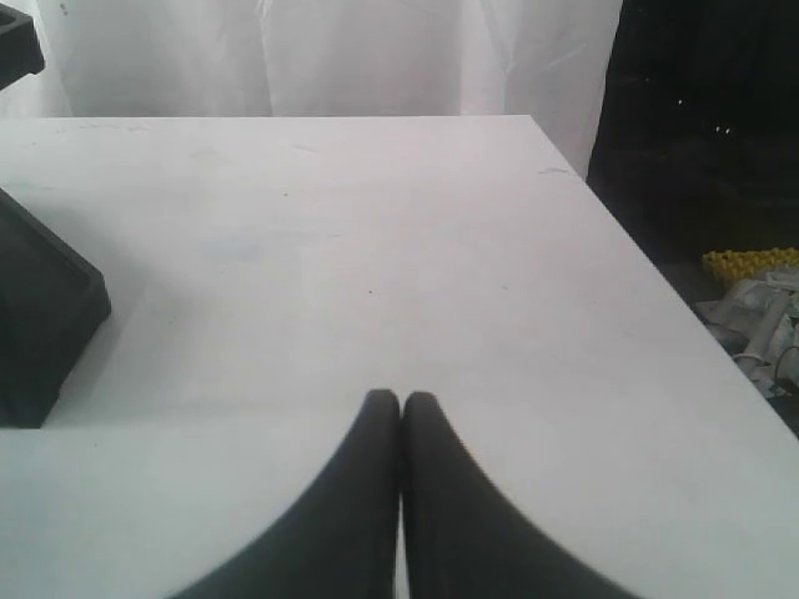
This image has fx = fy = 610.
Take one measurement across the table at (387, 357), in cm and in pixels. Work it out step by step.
Physical size: about 38.7 cm
Opposite edges: (84, 357), (727, 357)
Size in the image = 727 - 84 = 643 px
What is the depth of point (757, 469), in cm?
30.7
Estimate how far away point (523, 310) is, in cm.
41.4
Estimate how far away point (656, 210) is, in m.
1.572
